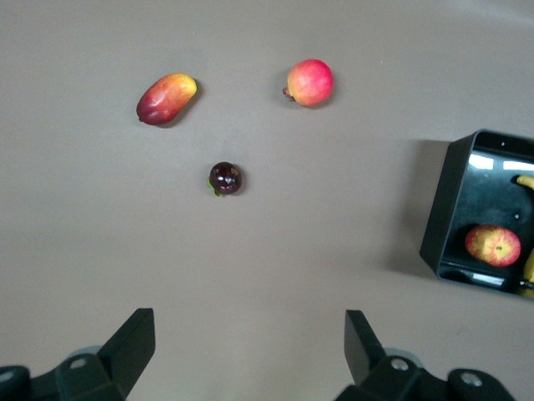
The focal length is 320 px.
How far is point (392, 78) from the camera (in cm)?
58.1
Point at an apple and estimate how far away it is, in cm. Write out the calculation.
Location: (492, 244)
Edge pixels: (485, 262), (502, 226)
Size in the image = sqrt((502 - 485)^2 + (262 - 226)^2) = 40 px
Actual size ≈ 6.5 cm
Distance from the camera = focal length * actual size / size in the image = 320 * 6.5 / 40 = 52.0 cm
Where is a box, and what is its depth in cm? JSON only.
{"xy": [479, 191], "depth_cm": 58.7}
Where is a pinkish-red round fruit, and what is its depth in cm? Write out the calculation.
Location: (310, 78)
Edge pixels: (299, 103), (321, 61)
Size in the image = sqrt((321 - 299)^2 + (103 - 61)^2) = 47 px
Actual size ≈ 7.5 cm
Distance from the camera = focal length * actual size / size in the image = 320 * 7.5 / 47 = 51.1 cm
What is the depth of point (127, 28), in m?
0.616
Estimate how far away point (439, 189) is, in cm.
58.4
